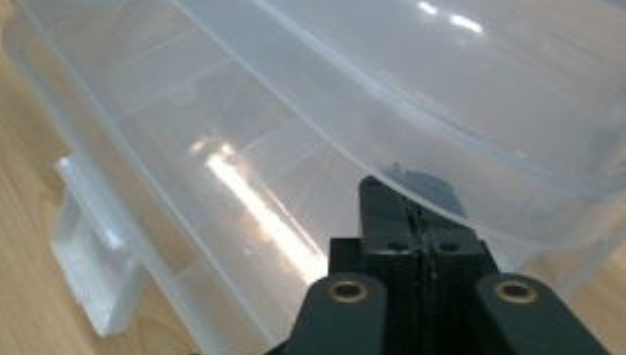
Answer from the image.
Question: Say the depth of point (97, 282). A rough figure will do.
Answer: 24 centimetres

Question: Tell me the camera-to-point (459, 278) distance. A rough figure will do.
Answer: 9 centimetres

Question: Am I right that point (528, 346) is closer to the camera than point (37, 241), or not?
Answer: Yes

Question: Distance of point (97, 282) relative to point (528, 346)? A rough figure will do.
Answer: 22 centimetres

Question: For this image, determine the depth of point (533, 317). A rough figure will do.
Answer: 7 centimetres

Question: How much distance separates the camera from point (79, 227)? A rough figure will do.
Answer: 25 centimetres

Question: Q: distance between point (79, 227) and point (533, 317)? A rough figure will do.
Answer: 23 centimetres

